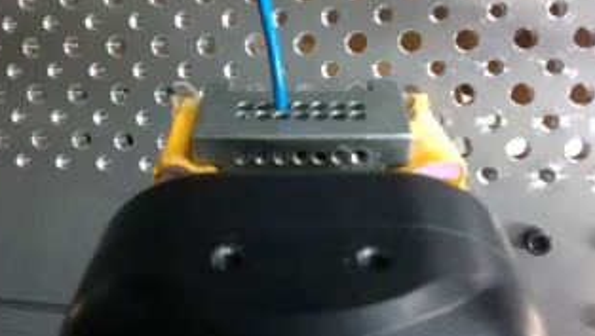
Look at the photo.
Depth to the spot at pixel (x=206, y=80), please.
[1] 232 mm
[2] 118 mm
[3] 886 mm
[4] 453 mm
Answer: [1] 232 mm
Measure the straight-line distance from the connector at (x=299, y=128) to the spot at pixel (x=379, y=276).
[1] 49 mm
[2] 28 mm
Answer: [1] 49 mm
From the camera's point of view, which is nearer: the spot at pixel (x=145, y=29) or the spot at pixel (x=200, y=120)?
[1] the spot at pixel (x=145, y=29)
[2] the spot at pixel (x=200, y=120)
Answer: [2] the spot at pixel (x=200, y=120)
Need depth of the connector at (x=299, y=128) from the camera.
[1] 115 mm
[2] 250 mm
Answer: [1] 115 mm
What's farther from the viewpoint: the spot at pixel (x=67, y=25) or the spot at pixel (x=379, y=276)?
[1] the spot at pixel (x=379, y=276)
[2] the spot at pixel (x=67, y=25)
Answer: [2] the spot at pixel (x=67, y=25)
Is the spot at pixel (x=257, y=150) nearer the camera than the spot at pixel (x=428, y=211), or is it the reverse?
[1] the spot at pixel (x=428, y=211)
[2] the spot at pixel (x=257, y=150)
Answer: [1] the spot at pixel (x=428, y=211)
